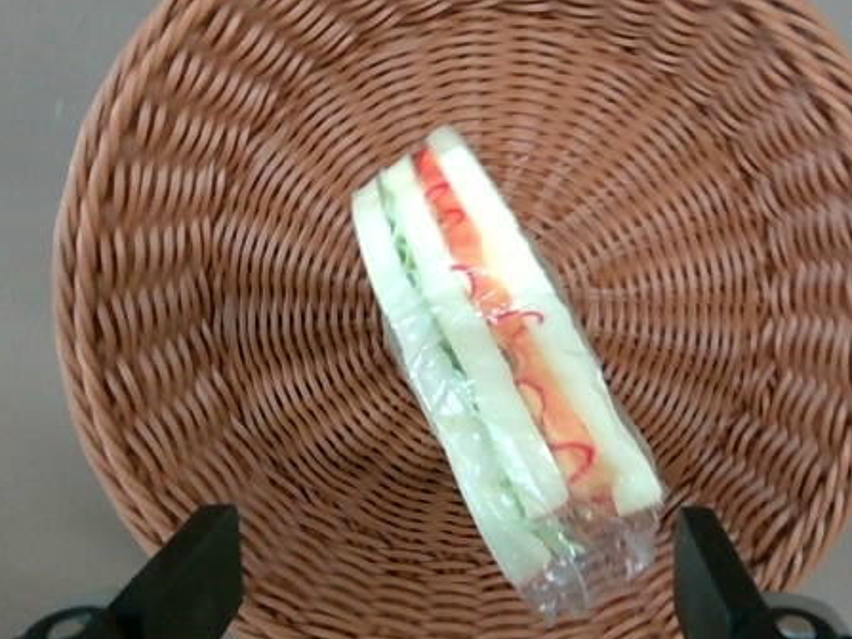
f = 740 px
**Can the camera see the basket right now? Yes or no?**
yes

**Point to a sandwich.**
(496, 369)

